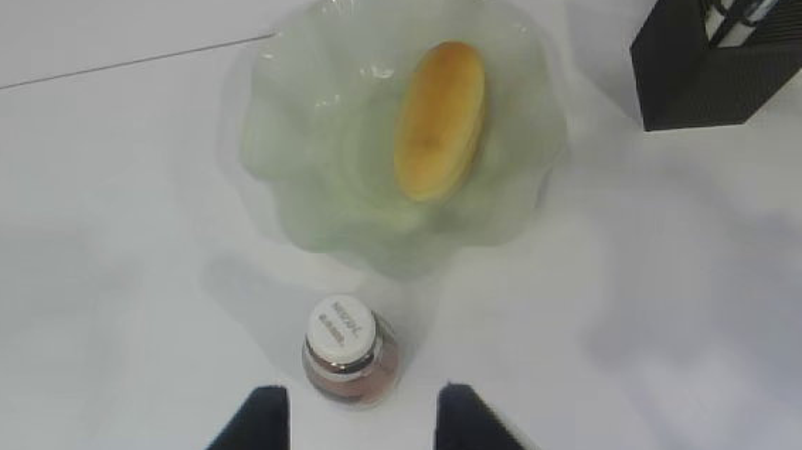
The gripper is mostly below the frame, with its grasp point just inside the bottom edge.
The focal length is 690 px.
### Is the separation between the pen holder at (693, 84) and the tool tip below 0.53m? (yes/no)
yes

